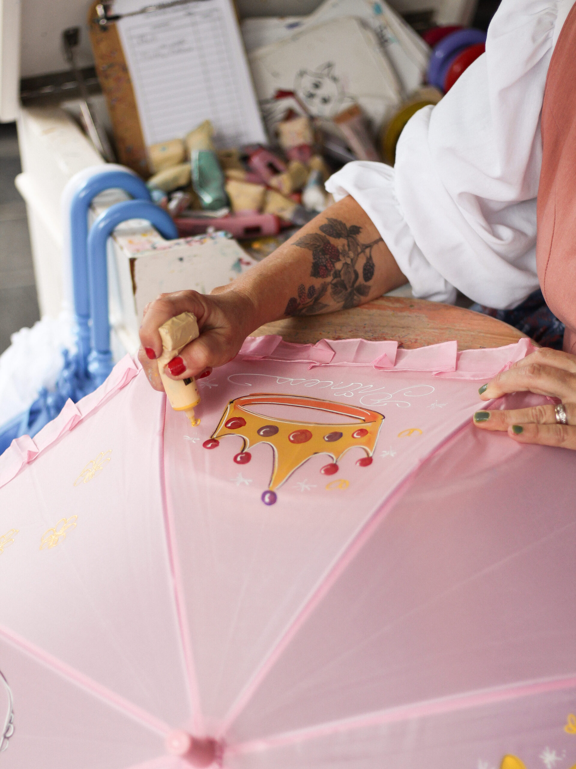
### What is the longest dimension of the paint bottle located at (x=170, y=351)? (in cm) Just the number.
10.5

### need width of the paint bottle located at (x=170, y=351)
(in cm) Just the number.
3.4

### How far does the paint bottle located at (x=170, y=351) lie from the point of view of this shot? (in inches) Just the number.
37.6

